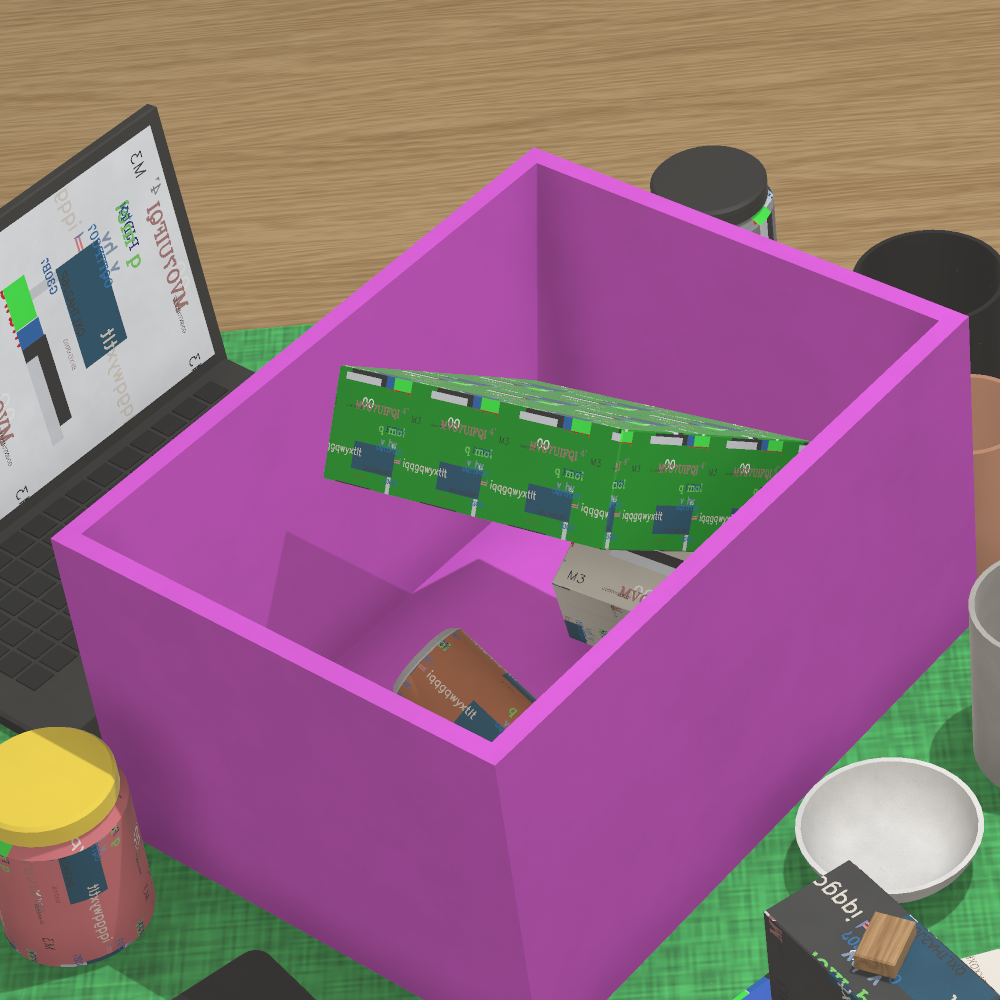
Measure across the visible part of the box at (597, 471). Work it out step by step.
Physical size ≈ 22.7 cm
Opposite edges: (333, 413), (744, 503)
Apparent size = √((744 - 333)² + (503 - 413)²) = 421 px
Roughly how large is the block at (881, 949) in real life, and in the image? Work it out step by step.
Physical size ≈ 3.1 cm
Opposite edges: (871, 972), (898, 917)
Apparent size = √((898 - 871)² + (972 - 917)²) = 61 px
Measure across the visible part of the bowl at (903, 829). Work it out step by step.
Physical size ≈ 9.6 cm
Opposite edges: (805, 796), (975, 853)
Apparent size = √((975 - 805)² + (853 - 796)²) = 179 px
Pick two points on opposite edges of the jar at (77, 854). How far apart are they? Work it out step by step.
Physical size ≈ 12.7 cm
Opposite edges: (77, 965), (78, 729)
Apparent size = √((78 - 77)² + (965 - 729)²) = 236 px
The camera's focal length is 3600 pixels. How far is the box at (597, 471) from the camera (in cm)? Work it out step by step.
Depth = focal length · physical size / apparent size = 3600 · 22.7 / 421 = 194.1 cm
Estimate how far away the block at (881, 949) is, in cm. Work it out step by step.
Depth = focal length · physical size / apparent size = 3600 · 3.1 / 61 = 183.0 cm
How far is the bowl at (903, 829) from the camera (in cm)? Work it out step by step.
Depth = focal length · physical size / apparent size = 3600 · 9.6 / 179 = 193.1 cm
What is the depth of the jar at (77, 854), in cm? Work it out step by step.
Depth = focal length · physical size / apparent size = 3600 · 12.7 / 236 = 193.7 cm
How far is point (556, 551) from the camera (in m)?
2.14
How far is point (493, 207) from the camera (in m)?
2.05
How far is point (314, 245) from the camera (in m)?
3.88
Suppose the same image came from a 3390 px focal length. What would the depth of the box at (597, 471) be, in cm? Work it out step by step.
Depth = focal length · physical size / apparent size = 3390 · 22.7 / 421 = 182.8 cm
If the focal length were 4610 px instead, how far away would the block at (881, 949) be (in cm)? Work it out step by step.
Depth = focal length · physical size / apparent size = 4610 · 3.1 / 61 = 234.3 cm
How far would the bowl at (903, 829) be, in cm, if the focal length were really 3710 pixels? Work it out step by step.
Depth = focal length · physical size / apparent size = 3710 · 9.6 / 179 = 199.0 cm
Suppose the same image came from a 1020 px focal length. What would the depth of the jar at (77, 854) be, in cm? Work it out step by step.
Depth = focal length · physical size / apparent size = 1020 · 12.7 / 236 = 54.9 cm
